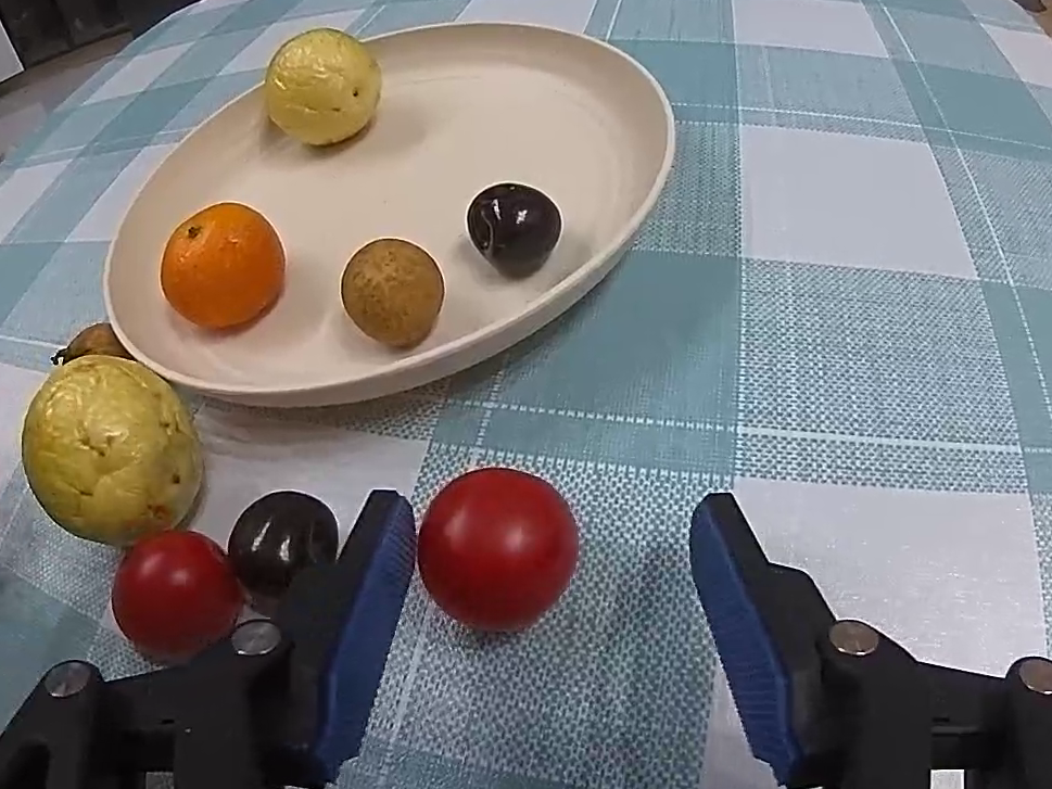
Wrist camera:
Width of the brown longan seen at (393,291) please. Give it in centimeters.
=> 2.6 centimeters
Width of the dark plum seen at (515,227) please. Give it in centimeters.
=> 2.5 centimeters
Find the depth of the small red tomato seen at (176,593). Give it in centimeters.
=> 11.2 centimeters
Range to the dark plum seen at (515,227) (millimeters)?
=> 170 millimeters
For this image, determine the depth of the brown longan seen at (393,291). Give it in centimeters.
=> 15.4 centimeters
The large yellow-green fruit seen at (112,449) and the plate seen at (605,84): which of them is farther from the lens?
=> the plate
